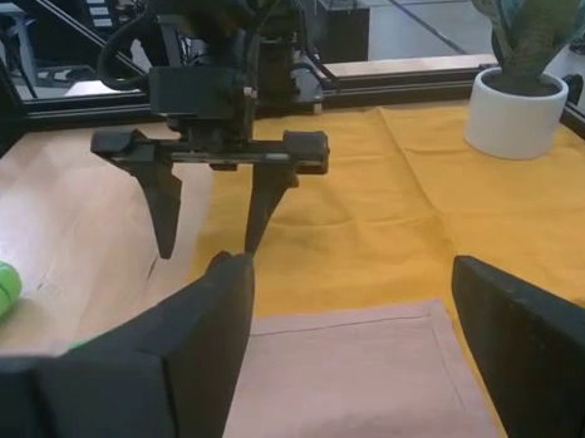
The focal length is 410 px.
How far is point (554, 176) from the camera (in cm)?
42.8
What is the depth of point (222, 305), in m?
0.08
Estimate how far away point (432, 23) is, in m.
3.72
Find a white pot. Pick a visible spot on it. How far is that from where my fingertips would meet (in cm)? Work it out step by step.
Where the fingertips would meet: at (359, 279), depth ≈ 10.9 cm
White pot: at (512, 123), depth ≈ 43.6 cm
Forward = object depth - fingertip depth = 43.6 - 10.9 = 32.7 cm
Right of the fingertips ≈ 19.7 cm
Down from the fingertips ≈ -11.1 cm
Straight-line distance = √(forward² + right² + down²) = √(32.7² + 19.7² + (-11.1)²) = 39.8 cm
